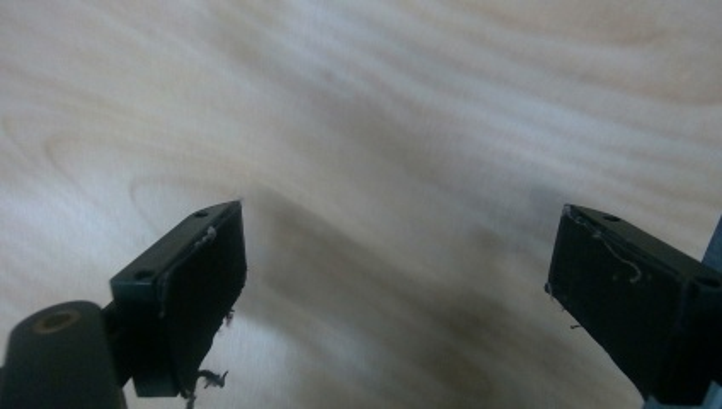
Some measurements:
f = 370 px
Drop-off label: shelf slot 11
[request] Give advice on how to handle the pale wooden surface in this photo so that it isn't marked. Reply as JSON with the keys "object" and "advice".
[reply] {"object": "pale wooden surface", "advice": "Stop the gripper just above it, and avoid pressing or dragging the fingers across the wood."}
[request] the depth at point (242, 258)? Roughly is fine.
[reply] From where the picture was taken, point (242, 258) is about 11 cm away.
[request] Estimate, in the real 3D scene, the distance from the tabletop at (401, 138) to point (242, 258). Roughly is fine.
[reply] The direct distance between the tabletop at (401, 138) and point (242, 258) works out to 6 cm.
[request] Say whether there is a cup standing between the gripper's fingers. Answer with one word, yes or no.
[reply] No
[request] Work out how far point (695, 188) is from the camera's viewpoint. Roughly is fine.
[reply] As far as I can tell, point (695, 188) is 12 cm from the camera.
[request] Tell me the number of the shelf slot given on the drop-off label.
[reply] The label gives shelf slot 11.
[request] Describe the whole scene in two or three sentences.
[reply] The camera looks at a pale wooden surface with a soft, curving grain. Two black gripper fingers reach in from the lower left and lower right, with bits of fibre or debris clinging to them. Nothing is held between them, and the picture is slightly blurry.
